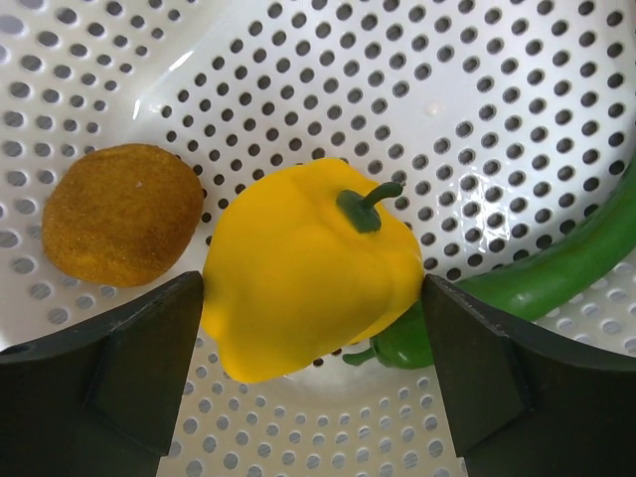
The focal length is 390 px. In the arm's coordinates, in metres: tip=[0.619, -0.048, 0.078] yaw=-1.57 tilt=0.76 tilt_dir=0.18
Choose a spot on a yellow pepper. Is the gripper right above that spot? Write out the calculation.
Yellow pepper: at (309, 269)
Spot straight below the gripper: (312, 285)
Gap right in the picture: about 0.003 m
Gap up in the picture: about 0.010 m
Picture right, in the arm's axes = (cos(yaw), sin(yaw)) = (cos(-1.57), sin(-1.57)) = (0.001, -1.000)
Picture up, in the arm's axes = (-sin(yaw), cos(yaw)) = (1.000, 0.001)
Move = gap right * picture right + gap up * picture up = 0.003 * (0.001, -1.000) + 0.010 * (1.000, 0.001) = (0.010, -0.003) m
New position = tip + move = (0.619, -0.048) + (0.010, -0.003) = (0.629, -0.051) m
Distance to move = sqrt(0.010^2 + (-0.003)^2) = 0.010 m
Lined up (within 0.02 m)? 0.010 < 0.02, so yes
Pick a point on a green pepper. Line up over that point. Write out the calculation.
Green pepper: at (556, 262)
Spot straight below the gripper: (312, 285)
Gap right in the picture: about 0.096 m
Gap up in the picture: about 0.007 m
Picture right, in the arm's axes = (cos(yaw), sin(yaw)) = (cos(-1.57), sin(-1.57)) = (0.001, -1.000)
Picture up, in the arm's axes = (-sin(yaw), cos(yaw)) = (1.000, 0.001)
Move = gap right * picture right + gap up * picture up = 0.096 * (0.001, -1.000) + 0.007 * (1.000, 0.001) = (0.007, -0.096) m
New position = tip + move = (0.619, -0.048) + (0.007, -0.096) = (0.626, -0.144) m
Distance to move = sqrt(0.007^2 + (-0.096)^2) = 0.096 m
Lined up to begin with (within 0.02 m)? 0.096 >= 0.02, so no
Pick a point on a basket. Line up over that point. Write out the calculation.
Basket: at (497, 99)
Spot straight below the gripper: (312, 285)
Gap right in the picture: about 0.074 m
Gap up in the picture: about 0.076 m
Picture right, in the arm's axes = (cos(yaw), sin(yaw)) = (cos(-1.57), sin(-1.57)) = (0.001, -1.000)
Picture up, in the arm's axes = (-sin(yaw), cos(yaw)) = (1.000, 0.001)
Move = gap right * picture right + gap up * picture up = 0.074 * (0.001, -1.000) + 0.076 * (1.000, 0.001) = (0.076, -0.074) m
New position = tip + move = (0.619, -0.048) + (0.076, -0.074) = (0.695, -0.122) m
Distance to move = sqrt(0.076^2 + (-0.074)^2) = 0.106 m
Lined up to begin with (within 0.02 m)? 0.106 >= 0.02, so no
